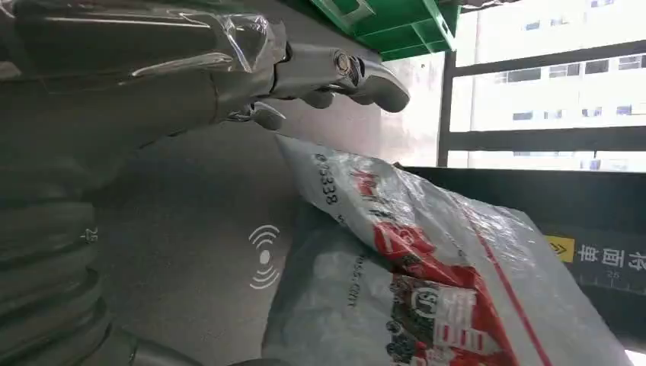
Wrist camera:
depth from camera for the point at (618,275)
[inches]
Its depth is about 9.6 inches.
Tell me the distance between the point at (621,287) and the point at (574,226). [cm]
I'd say 5.2 centimetres.
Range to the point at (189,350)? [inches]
It's roughly 7.8 inches from the lens.
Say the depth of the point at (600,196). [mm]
249 millimetres, roughly.
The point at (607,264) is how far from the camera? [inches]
Estimated at 9.7 inches.
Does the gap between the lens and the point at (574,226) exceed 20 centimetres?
Yes.
